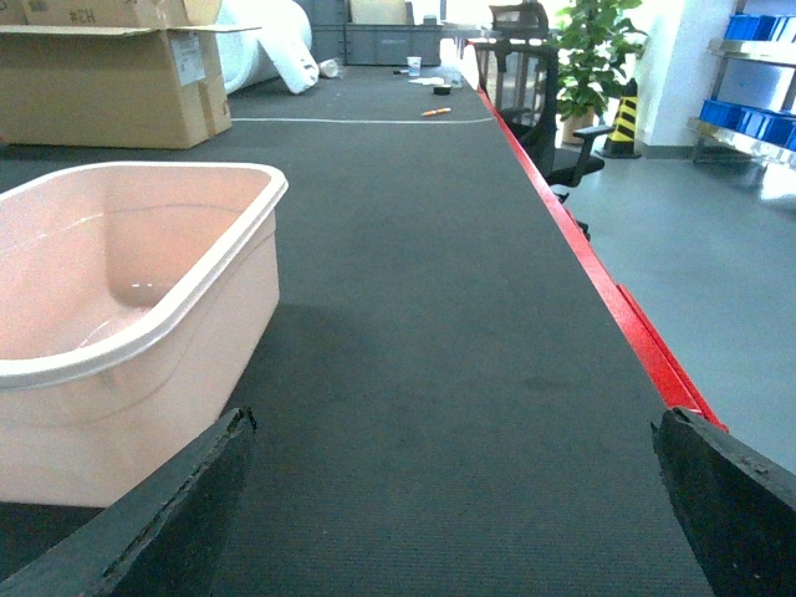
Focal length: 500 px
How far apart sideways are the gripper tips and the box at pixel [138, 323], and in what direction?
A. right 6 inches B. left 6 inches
B.
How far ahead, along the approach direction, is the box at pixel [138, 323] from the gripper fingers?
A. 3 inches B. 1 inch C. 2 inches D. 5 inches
D.
